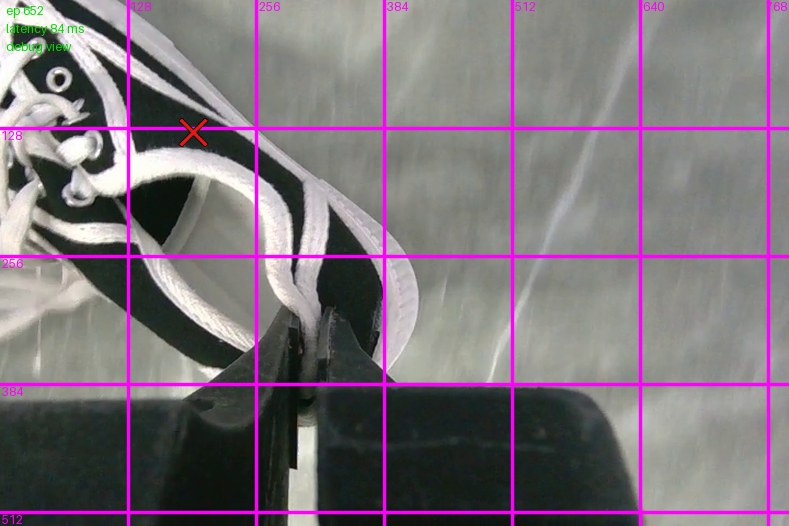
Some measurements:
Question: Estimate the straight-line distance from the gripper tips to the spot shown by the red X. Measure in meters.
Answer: approximately 0.069 m

